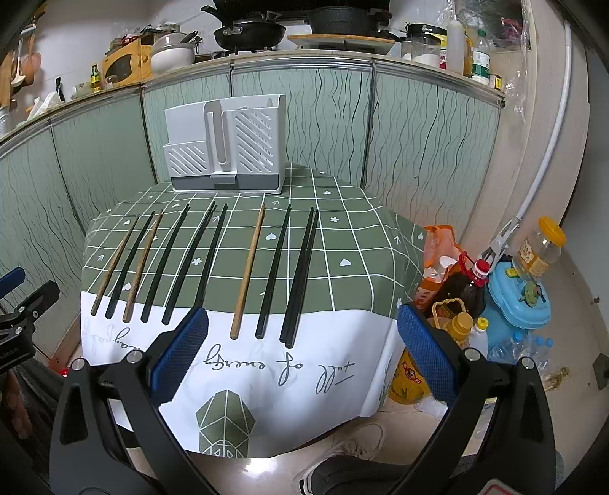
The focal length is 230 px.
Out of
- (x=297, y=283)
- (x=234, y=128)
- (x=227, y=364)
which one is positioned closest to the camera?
(x=227, y=364)

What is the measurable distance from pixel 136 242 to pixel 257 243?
0.209 meters

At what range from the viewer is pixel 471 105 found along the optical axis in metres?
0.480

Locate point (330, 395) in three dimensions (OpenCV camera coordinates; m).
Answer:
(0.026, 0.143, 0.186)

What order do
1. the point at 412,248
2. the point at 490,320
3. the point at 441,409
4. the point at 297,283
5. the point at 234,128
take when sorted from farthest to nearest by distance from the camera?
the point at 490,320
the point at 441,409
the point at 412,248
the point at 234,128
the point at 297,283

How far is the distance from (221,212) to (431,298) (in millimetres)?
567

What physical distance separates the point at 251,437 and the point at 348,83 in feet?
2.538

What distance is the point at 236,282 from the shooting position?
265mm

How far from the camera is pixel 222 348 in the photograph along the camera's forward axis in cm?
19.9

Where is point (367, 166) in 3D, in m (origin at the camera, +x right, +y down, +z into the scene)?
(0.208, -0.245, 0.695)

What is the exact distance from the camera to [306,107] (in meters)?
0.634

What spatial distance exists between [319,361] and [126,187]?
3.247ft

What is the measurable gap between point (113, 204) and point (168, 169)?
1.837ft

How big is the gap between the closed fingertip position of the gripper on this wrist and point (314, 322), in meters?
0.107

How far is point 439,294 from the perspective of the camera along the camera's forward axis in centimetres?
55.2

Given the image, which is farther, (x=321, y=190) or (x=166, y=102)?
(x=166, y=102)

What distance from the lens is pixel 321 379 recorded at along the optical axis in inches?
7.21

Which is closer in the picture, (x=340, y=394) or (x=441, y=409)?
(x=340, y=394)

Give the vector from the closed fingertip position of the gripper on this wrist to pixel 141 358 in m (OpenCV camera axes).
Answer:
(-0.059, 0.005, -0.067)

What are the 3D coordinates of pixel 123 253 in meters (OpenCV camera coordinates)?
(-0.285, 0.015, 0.292)

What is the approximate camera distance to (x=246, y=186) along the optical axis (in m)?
0.428

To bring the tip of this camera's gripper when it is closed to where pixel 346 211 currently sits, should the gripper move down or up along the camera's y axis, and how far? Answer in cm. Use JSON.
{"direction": "up", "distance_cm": 9.1}

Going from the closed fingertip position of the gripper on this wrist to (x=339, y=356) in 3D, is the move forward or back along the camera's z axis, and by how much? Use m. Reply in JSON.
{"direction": "forward", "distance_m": 0.075}

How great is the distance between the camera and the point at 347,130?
2.139 ft

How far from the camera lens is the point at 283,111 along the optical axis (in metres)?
0.374

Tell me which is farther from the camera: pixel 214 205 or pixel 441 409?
pixel 441 409

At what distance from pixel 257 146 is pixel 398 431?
0.758 m
